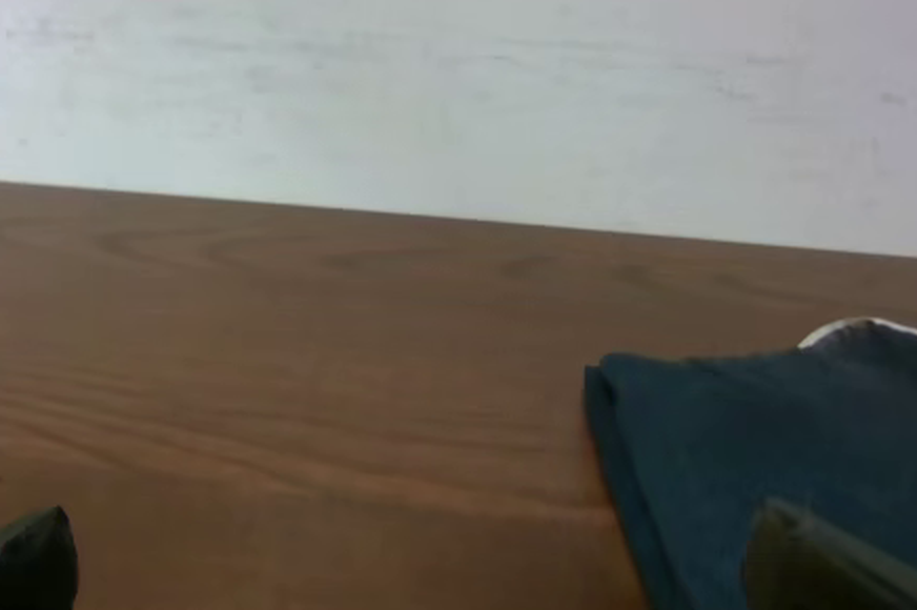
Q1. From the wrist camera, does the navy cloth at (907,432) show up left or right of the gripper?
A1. Right.

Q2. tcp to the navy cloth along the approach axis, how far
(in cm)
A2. 18.7 cm.

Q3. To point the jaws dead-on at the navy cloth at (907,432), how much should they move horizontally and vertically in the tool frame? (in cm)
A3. 22.8 cm right; 10.7 cm down.

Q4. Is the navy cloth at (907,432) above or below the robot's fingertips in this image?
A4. Above.

